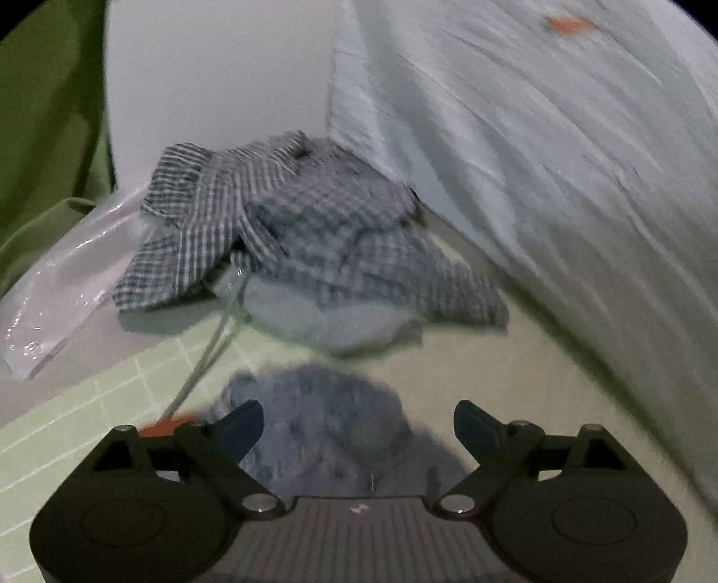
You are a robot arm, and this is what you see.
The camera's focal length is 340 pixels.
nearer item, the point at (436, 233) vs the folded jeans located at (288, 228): not visible
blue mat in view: no
distance the green grid mat located at (90, 416) to the point at (85, 294) (inches): 5.7
bluish patterned garment position in the image: (322, 425)
crumpled checked shirt position in the image: (287, 219)
